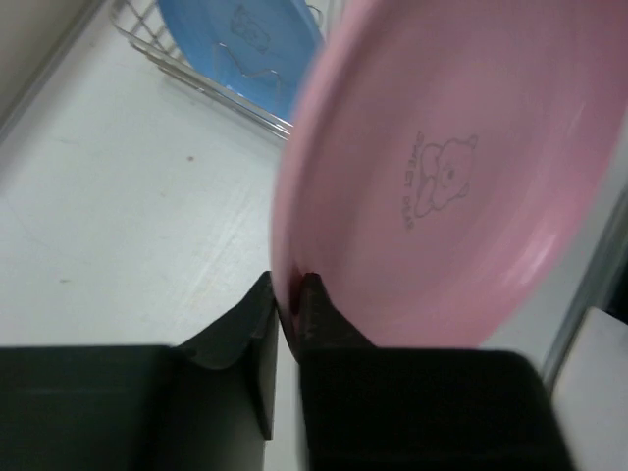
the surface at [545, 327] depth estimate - 441 millimeters
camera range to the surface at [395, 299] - 179 millimeters
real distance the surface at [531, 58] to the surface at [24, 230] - 524 millimeters
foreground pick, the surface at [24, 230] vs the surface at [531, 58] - the surface at [531, 58]
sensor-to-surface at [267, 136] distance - 472 millimeters
